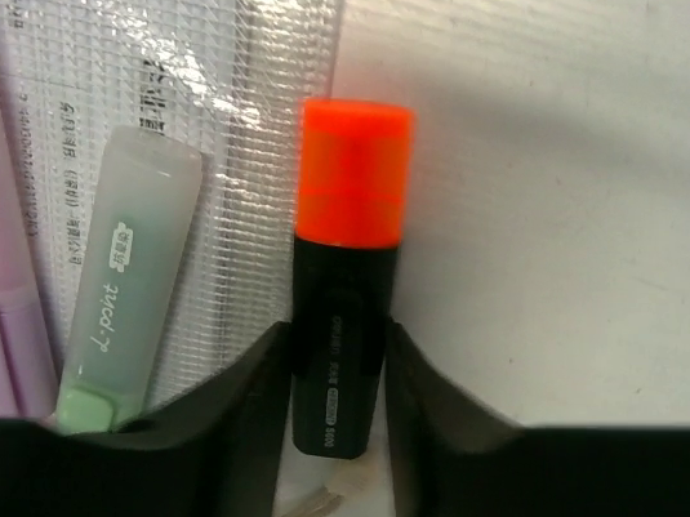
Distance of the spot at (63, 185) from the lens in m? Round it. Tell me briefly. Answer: Estimated at 0.14 m.
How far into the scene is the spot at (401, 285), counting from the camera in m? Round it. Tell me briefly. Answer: Estimated at 0.14 m.
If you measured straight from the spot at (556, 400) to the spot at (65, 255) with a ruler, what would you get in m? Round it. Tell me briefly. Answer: About 0.15 m apart.
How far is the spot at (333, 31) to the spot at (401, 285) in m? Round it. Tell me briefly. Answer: Estimated: 0.07 m.
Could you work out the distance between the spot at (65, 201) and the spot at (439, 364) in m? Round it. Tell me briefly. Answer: Around 0.11 m.
